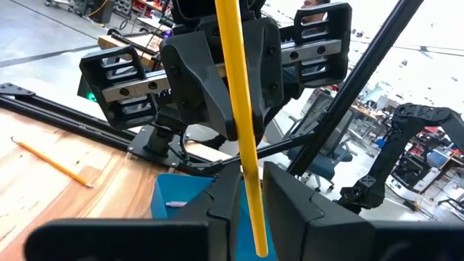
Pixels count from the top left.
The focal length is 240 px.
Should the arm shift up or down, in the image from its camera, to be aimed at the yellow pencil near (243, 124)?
Up.
